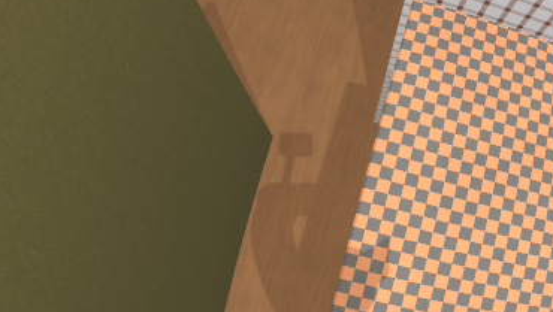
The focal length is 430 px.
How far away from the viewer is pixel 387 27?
124.1cm

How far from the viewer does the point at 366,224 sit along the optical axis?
327 millimetres

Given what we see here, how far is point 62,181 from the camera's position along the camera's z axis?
38.4cm

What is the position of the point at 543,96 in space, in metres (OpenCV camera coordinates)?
(0.235, -0.054, 0.326)

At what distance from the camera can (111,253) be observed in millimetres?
503

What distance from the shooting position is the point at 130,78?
17.99 inches

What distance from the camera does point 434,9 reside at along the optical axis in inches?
14.11

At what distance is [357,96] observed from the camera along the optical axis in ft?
3.957

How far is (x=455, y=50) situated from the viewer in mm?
347

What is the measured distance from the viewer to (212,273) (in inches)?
37.69
